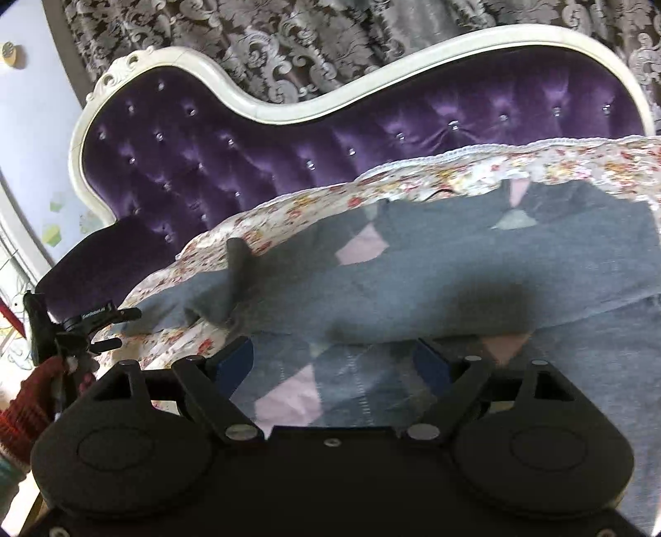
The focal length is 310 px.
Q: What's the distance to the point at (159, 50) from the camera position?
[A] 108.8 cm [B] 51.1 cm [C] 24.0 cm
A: B
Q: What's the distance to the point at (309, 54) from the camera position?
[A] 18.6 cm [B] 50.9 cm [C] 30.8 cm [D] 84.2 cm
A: B
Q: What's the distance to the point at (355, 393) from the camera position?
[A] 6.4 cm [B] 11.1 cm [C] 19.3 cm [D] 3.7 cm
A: C
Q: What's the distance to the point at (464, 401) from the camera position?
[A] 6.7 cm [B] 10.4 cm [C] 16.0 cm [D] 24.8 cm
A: A
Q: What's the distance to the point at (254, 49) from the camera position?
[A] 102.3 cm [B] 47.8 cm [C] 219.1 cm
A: B
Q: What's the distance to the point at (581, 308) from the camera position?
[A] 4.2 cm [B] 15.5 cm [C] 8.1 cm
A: B
